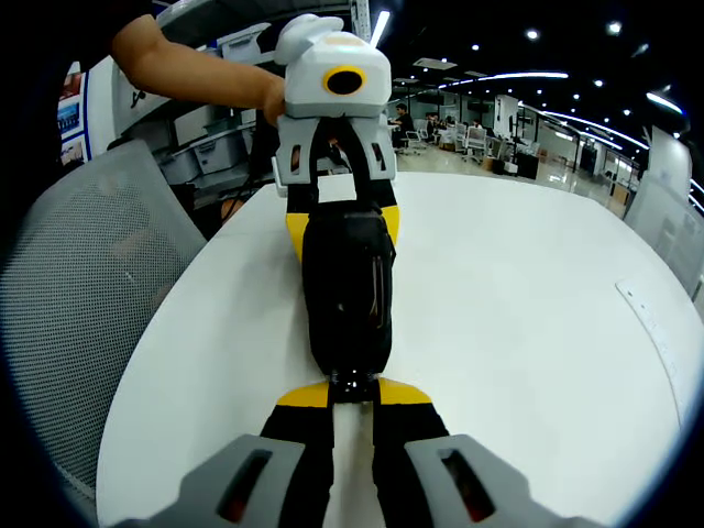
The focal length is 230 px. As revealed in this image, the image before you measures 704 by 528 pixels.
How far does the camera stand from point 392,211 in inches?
6.79

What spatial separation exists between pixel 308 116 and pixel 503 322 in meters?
0.224

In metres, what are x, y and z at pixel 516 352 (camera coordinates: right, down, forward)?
(0.118, 0.060, 0.135)

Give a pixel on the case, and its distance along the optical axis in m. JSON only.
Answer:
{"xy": [348, 293], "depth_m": 0.107}

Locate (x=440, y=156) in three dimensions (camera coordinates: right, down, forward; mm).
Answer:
(1723, -2371, 4172)

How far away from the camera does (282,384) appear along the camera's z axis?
0.131 meters

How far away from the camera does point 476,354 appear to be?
140mm

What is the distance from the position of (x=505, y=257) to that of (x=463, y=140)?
17.317 feet

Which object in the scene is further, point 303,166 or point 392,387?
point 303,166

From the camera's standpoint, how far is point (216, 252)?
10.48 inches

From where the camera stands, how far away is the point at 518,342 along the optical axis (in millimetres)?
142

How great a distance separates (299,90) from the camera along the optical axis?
118mm

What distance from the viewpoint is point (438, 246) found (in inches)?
9.75

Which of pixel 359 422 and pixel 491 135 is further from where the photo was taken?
pixel 491 135

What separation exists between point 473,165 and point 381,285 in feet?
15.687

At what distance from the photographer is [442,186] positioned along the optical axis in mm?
425

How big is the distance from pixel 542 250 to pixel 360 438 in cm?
30.7

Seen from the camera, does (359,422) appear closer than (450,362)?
Yes
